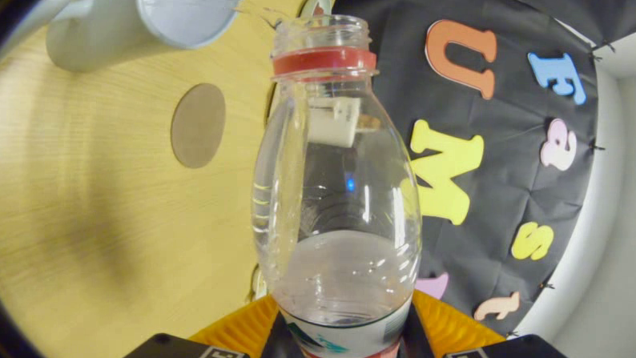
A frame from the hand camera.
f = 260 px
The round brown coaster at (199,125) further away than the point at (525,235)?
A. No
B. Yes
A
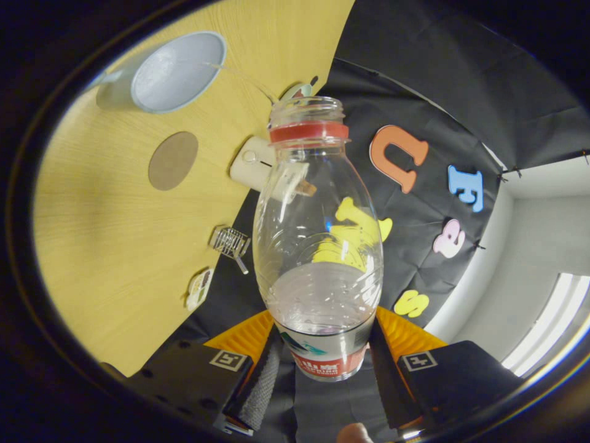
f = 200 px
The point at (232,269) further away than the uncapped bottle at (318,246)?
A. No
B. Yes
B
